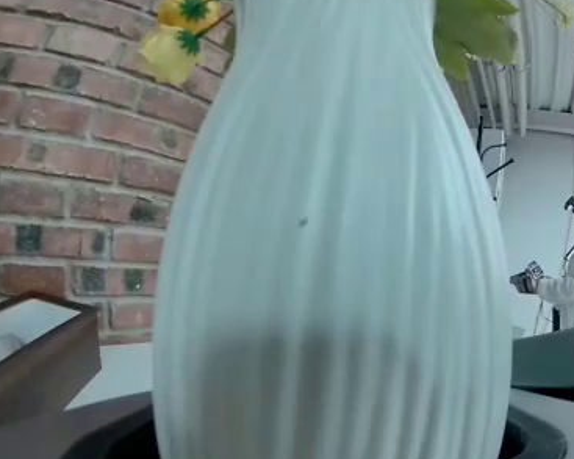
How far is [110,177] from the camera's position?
1.116 feet

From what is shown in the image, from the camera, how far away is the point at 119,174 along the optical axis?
34.8 cm

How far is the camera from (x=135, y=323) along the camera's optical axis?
1.221 feet

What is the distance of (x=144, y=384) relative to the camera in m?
0.268

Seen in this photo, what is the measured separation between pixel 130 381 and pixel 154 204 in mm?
277

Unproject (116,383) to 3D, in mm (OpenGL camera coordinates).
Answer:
(-247, -197, -254)

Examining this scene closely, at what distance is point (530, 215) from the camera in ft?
4.796

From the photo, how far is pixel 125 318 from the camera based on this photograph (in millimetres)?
362

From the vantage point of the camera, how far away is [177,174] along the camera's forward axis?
16.07 inches

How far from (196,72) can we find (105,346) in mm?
496

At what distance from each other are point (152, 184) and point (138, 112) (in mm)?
120

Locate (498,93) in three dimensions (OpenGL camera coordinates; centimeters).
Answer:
(172.5, 128.5, -148.5)

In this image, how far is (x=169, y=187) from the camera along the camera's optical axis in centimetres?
40.2

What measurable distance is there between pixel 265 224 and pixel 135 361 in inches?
16.12

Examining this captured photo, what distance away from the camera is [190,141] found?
41.4cm

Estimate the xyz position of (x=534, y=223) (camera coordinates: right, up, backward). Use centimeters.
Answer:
(211.2, 16.8, -142.9)
